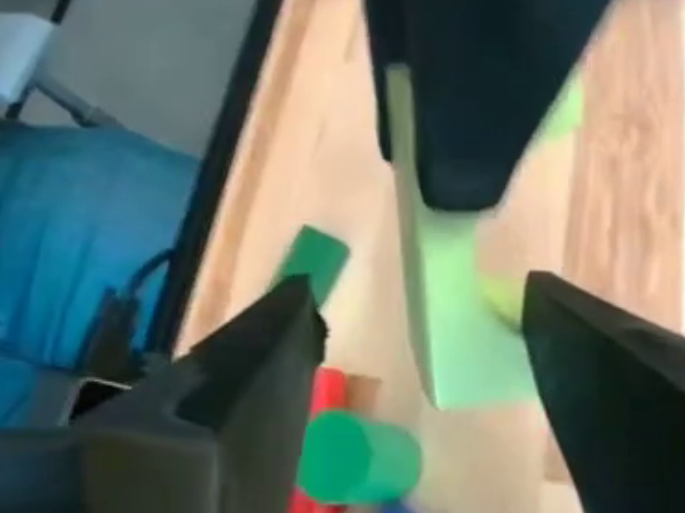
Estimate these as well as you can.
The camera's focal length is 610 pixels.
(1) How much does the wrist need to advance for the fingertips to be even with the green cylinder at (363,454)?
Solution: Projected onto the approach axis, the distance from the fingertips to the green cylinder at (363,454) comes to 5.7 centimetres.
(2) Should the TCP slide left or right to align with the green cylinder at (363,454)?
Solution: In the photo, the green cylinder at (363,454) is found to the left of the gripper.
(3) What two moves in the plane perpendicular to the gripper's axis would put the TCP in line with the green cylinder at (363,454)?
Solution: In gripper coordinates, pointing the fingers straight at the green cylinder at (363,454) calls for a shift of 1.3 centimetres left and 9.0 centimetres down.
